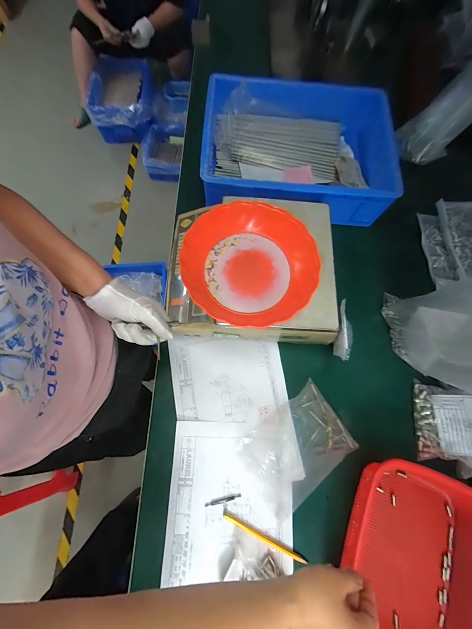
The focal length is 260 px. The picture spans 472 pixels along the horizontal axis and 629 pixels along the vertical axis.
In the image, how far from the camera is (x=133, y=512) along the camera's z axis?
2.937ft

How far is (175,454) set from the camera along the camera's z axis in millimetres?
448

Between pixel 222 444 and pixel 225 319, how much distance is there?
0.245m

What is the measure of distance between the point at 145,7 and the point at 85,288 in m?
1.265

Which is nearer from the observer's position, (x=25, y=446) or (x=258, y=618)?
(x=258, y=618)

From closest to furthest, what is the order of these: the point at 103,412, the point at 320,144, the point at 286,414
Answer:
the point at 103,412, the point at 286,414, the point at 320,144

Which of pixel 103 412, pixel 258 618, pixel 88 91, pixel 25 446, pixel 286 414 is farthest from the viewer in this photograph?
pixel 88 91

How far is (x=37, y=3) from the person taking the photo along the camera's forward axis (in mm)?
1205

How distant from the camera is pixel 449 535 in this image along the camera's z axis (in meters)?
0.424

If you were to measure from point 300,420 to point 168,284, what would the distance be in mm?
361

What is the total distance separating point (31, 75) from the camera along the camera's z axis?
1.354 metres

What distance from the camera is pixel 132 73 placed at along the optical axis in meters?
1.160

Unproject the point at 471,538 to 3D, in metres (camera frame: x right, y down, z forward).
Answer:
(0.374, 0.356, 0.405)

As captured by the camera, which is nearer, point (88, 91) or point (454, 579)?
point (454, 579)

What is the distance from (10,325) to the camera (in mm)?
204

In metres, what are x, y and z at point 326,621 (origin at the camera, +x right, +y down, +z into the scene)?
(0.093, 0.315, 0.262)

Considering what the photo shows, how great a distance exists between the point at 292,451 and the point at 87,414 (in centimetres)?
34.4

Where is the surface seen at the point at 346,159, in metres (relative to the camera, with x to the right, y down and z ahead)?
(0.261, -0.367, 0.602)

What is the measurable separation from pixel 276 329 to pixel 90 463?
106.9cm

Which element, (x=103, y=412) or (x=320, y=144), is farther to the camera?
(x=320, y=144)

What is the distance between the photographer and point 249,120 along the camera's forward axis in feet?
1.864

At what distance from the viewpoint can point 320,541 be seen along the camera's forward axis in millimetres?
412

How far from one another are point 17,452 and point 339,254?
70.0cm
